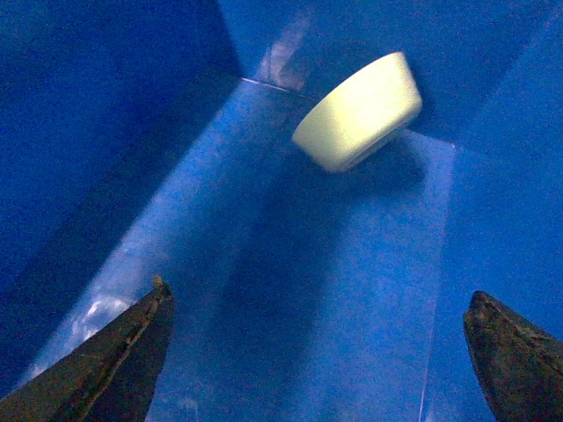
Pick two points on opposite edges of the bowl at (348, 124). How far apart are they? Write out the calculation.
Real size: about 10.6 cm
Endpoints: (309, 155), (411, 76)
Apparent size = sqrt((411 - 309)^2 + (155 - 76)^2) = 129 px
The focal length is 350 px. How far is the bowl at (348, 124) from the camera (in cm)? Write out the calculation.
Depth = focal length * real size / apparent size = 350 * 10.6 / 129 = 28.8 cm
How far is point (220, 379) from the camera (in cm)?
23.5
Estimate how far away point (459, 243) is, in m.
0.275
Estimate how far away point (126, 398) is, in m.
0.076
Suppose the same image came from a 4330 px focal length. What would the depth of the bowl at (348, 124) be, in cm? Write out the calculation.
Depth = focal length * real size / apparent size = 4330 * 10.6 / 129 = 355.8 cm
